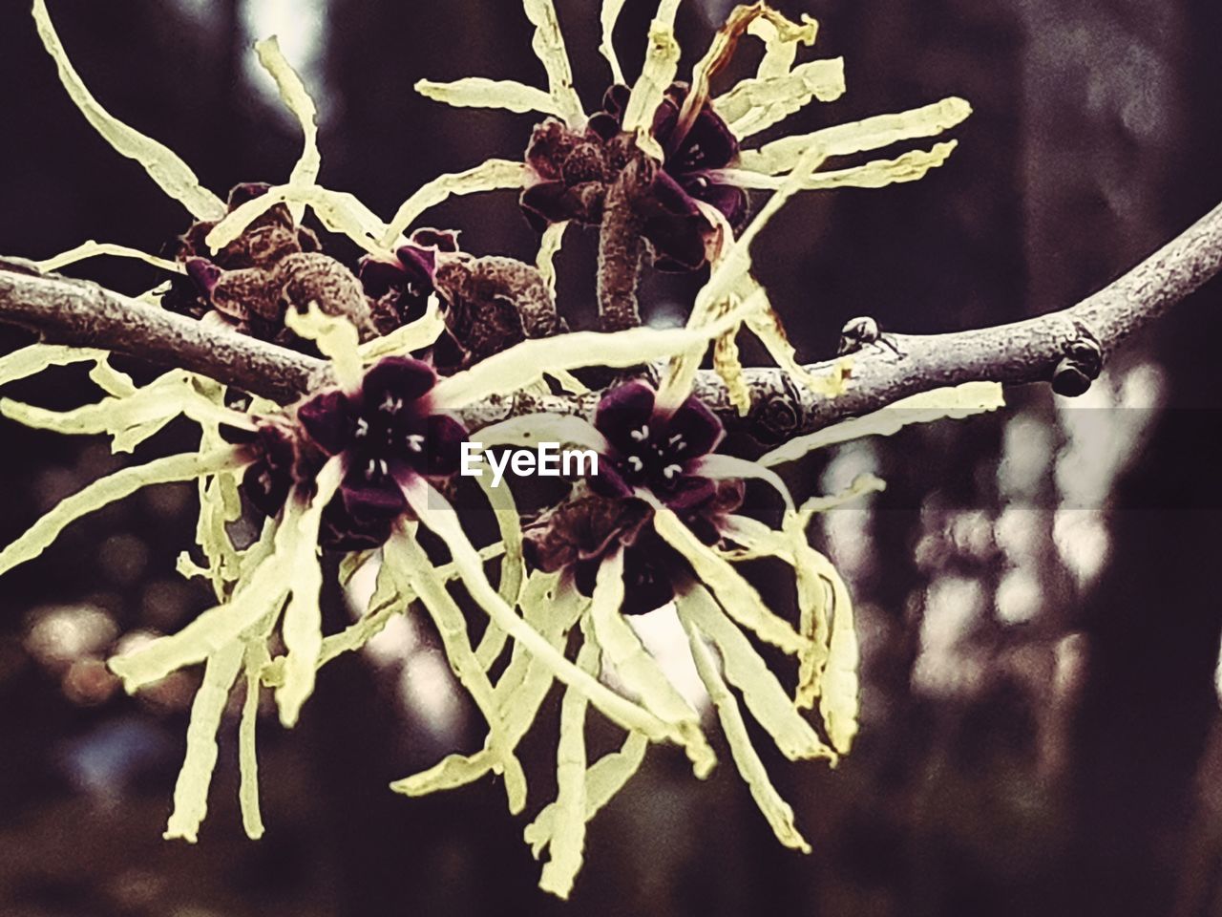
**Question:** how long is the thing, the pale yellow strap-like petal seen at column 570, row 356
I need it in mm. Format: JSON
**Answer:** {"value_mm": 14}

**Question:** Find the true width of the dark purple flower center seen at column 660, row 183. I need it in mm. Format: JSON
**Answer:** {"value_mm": 12}

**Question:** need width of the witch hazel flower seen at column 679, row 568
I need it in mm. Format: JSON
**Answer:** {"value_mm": 20}

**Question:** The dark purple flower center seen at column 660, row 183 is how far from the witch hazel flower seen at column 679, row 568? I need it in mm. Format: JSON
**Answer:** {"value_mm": 20}

